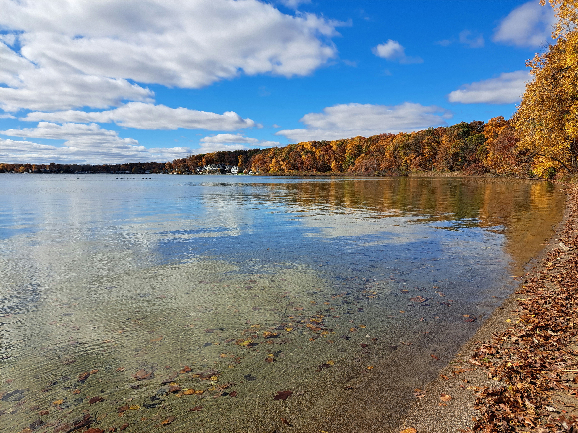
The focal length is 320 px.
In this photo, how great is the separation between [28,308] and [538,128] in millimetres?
37177

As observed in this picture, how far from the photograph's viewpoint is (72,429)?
12.5ft

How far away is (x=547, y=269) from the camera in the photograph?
31.0 ft

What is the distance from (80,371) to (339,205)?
2565 cm

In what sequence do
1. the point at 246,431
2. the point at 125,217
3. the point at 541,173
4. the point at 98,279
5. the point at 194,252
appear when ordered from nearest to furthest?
1. the point at 246,431
2. the point at 98,279
3. the point at 194,252
4. the point at 125,217
5. the point at 541,173

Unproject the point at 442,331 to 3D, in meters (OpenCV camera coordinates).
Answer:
(2.92, 2.19, 6.12)

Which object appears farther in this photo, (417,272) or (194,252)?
(194,252)

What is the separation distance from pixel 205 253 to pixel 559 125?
31.8 meters

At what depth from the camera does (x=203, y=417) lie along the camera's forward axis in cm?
404

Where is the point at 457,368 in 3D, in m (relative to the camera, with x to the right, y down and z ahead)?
(2.60, 2.34, 4.97)

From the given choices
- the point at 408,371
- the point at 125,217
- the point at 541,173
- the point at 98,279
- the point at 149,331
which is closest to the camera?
the point at 408,371

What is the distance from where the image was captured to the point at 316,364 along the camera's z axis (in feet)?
16.8

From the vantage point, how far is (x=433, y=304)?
24.1 feet

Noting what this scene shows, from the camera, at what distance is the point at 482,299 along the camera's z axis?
25.0 feet

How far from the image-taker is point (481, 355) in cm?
521

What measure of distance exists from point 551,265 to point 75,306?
42.7ft

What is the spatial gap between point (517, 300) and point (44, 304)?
35.6ft

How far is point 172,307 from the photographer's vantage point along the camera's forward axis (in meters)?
7.17

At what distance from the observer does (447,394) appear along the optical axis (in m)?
4.36

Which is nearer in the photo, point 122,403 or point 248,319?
point 122,403

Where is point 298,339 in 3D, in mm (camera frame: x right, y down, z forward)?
(167, 2236, 5840)

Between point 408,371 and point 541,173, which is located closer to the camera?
point 408,371

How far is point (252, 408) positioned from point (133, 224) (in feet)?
54.1
